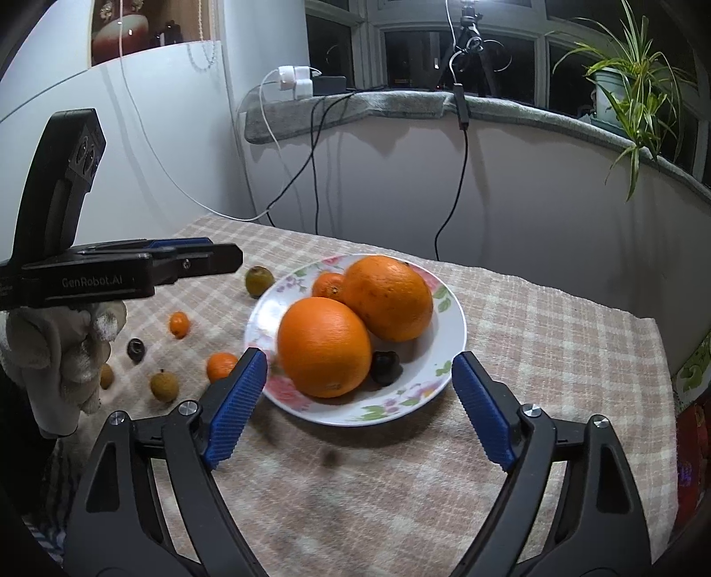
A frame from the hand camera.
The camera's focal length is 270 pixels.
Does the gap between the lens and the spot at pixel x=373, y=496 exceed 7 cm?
yes
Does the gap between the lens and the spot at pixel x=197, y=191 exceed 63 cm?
no
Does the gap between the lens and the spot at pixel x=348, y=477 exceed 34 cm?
no
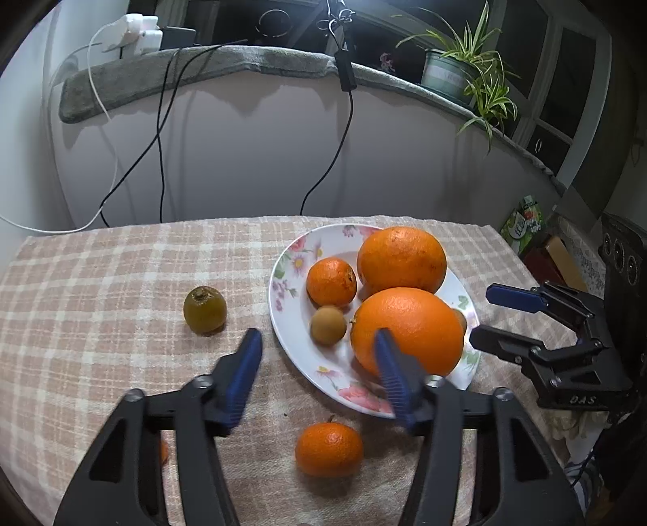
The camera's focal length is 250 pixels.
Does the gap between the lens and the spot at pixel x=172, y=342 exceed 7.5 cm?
yes
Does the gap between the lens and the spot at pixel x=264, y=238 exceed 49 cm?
no
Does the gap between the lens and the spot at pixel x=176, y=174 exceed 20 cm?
yes
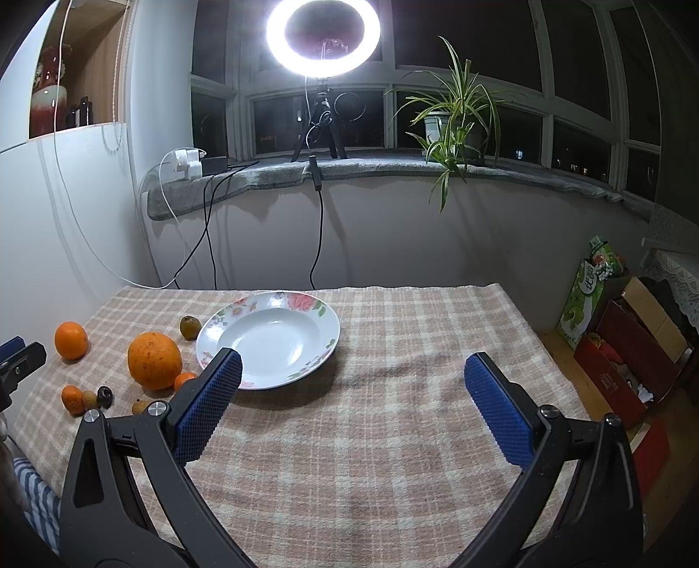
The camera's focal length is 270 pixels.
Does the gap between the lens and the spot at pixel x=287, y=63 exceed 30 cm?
yes
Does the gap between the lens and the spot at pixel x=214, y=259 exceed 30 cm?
yes
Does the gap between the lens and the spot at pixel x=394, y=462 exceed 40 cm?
no
